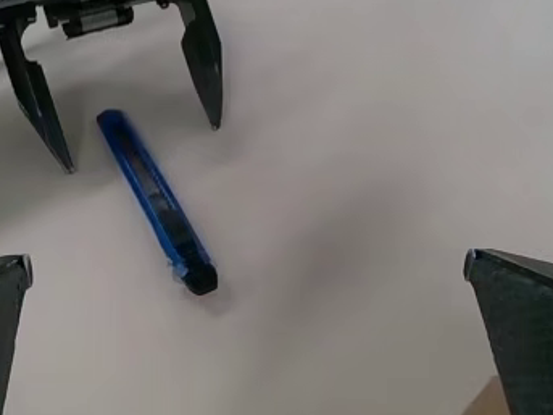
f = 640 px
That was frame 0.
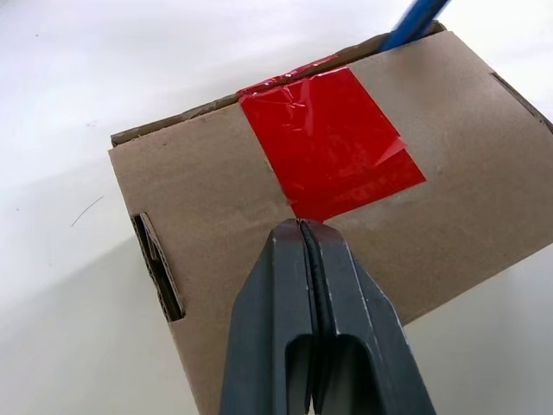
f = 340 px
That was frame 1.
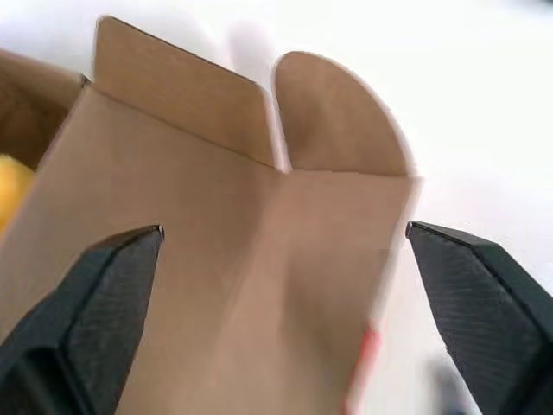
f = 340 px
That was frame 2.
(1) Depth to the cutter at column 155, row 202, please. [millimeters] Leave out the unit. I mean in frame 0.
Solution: 265
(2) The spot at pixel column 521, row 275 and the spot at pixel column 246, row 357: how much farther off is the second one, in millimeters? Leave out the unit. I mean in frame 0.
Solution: 137
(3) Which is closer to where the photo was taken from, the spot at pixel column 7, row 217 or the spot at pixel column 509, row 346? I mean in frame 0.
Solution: spot at pixel column 509, row 346
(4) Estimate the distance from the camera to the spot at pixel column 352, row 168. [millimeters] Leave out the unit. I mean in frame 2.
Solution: 156
